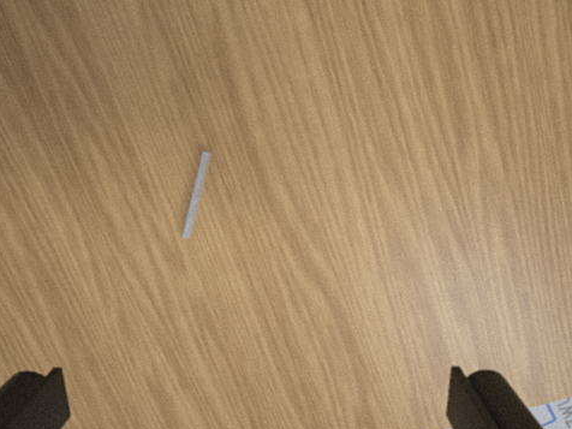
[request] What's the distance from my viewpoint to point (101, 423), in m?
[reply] 0.219
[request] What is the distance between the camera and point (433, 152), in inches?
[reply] 6.9
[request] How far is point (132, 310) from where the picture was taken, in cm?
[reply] 20.1
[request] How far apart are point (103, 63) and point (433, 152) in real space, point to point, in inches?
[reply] 6.1
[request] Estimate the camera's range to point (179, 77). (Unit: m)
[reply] 0.172
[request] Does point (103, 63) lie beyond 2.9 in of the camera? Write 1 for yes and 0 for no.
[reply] 1
